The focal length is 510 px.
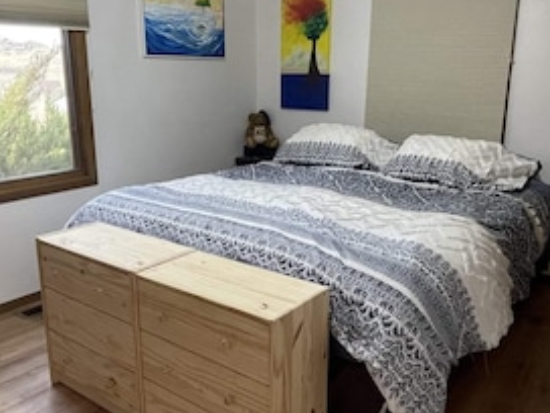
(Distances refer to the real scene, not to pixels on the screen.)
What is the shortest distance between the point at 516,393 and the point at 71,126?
9.13 ft

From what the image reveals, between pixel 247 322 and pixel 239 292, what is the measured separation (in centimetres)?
14

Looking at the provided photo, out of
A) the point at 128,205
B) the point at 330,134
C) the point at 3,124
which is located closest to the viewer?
the point at 128,205

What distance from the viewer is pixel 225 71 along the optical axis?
3.97 meters

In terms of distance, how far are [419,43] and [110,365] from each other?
2.70 metres

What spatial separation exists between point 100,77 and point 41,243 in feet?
4.66

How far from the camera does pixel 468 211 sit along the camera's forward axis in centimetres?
232

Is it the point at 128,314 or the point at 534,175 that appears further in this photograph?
the point at 534,175

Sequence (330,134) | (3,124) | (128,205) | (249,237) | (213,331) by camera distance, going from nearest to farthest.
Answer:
(213,331) → (249,237) → (128,205) → (3,124) → (330,134)

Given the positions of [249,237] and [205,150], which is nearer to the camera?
[249,237]

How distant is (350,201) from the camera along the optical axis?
2455 mm

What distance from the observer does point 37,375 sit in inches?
92.1

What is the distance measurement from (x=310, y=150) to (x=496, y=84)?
123 cm

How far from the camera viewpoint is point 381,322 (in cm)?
153

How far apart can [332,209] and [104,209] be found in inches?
41.7

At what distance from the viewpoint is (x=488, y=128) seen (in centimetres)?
319

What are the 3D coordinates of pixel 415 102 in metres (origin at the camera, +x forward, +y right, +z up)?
(3.44, 0.97, 0.72)

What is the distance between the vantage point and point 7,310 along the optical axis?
9.67 feet

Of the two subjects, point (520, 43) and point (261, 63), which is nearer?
point (520, 43)

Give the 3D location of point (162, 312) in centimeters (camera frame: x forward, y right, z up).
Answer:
(169, -36, -35)

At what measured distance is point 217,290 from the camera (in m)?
1.58

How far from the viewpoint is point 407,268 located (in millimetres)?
1677

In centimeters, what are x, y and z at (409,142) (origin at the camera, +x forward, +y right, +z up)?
(313, 84, 40)
